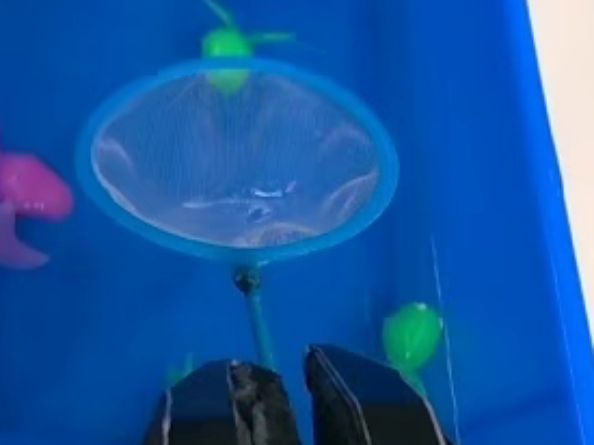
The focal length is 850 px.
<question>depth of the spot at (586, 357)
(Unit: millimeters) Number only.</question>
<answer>223</answer>
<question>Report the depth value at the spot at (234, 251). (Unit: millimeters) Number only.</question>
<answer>190</answer>
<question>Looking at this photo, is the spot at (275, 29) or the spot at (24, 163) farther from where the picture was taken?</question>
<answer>spot at (275, 29)</answer>
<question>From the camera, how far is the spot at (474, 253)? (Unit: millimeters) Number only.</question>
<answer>253</answer>
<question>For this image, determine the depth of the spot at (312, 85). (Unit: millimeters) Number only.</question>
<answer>205</answer>
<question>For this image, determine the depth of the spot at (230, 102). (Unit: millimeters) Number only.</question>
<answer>202</answer>
